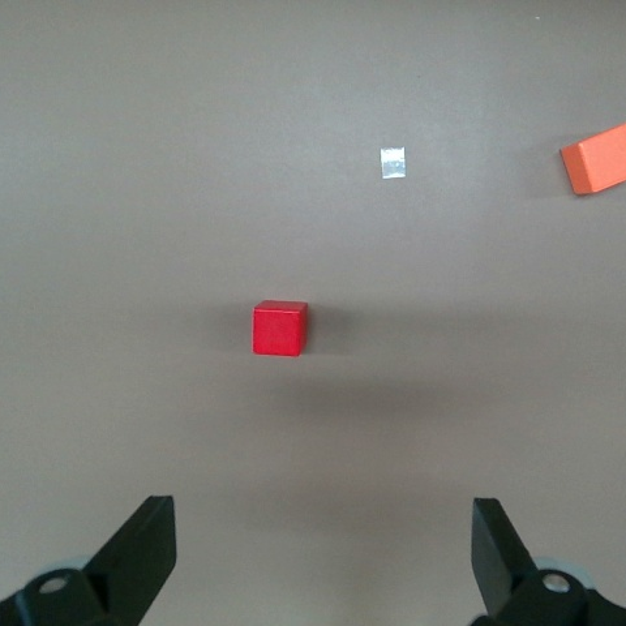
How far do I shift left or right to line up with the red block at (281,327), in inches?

2.6 inches left

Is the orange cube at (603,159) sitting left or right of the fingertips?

Right

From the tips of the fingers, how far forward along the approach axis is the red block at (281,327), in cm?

34.8 centimeters

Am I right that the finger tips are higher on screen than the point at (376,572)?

Yes

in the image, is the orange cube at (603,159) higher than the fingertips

Yes

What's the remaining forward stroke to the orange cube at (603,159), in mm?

323 millimeters

